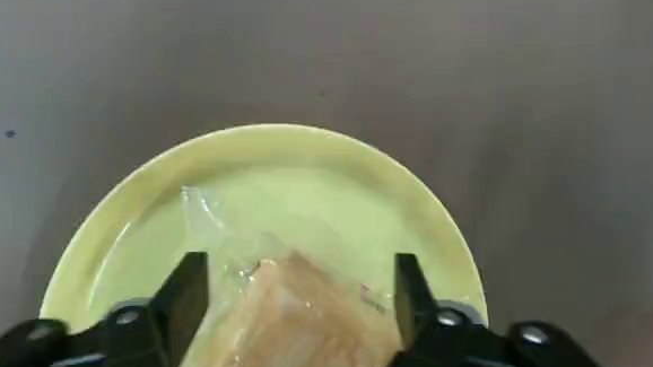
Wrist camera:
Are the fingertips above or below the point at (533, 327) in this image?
above
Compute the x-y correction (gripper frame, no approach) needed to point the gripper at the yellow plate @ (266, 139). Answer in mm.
left by 19 mm / up by 40 mm
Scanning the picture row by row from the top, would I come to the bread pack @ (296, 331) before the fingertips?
no
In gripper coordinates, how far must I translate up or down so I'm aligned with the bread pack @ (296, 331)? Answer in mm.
down by 40 mm
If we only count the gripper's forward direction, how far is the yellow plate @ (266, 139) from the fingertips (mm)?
roughly 41 mm
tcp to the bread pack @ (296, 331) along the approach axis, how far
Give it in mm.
roughly 25 mm
